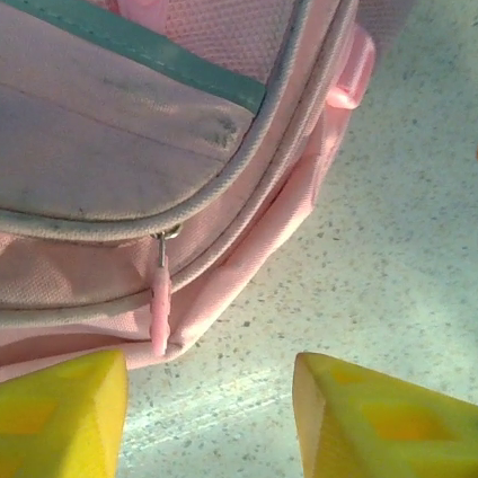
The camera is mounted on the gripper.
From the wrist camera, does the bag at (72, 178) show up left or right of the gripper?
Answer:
left
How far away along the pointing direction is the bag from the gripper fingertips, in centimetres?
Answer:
2.6 centimetres
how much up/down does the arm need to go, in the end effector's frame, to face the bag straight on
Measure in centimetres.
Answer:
3.4 centimetres up
